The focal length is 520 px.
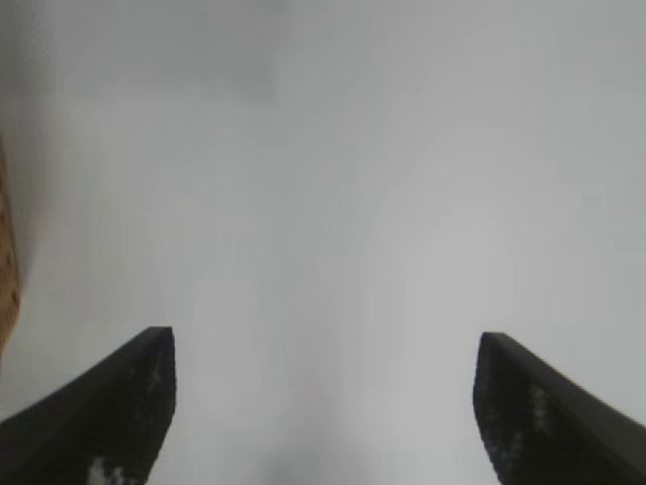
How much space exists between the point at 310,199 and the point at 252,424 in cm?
13.9

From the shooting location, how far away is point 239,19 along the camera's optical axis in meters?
0.261

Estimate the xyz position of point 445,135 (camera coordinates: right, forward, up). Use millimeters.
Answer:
(64, 277, 51)

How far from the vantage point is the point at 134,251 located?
11.14 inches

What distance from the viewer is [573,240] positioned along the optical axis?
0.292 metres

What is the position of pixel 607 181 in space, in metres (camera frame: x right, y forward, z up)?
(0.154, 0.286, 0.027)

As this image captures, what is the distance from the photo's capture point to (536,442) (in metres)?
0.093

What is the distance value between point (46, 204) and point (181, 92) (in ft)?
0.306

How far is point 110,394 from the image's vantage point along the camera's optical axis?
0.288 ft

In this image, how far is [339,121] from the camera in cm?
27.3

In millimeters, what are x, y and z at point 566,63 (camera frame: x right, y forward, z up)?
(125, 272, 87)

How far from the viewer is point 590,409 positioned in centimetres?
8.6

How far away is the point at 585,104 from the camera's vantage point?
27.7 cm

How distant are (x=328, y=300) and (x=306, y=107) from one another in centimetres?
10.7

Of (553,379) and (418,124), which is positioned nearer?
(553,379)

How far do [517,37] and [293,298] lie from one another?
0.182 m

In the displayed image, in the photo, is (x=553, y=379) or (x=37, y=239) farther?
(x=37, y=239)

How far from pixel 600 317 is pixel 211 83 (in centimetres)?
25.3

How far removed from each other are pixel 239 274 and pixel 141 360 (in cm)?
18.9

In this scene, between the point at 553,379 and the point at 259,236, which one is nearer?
the point at 553,379

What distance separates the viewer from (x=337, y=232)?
285 millimetres
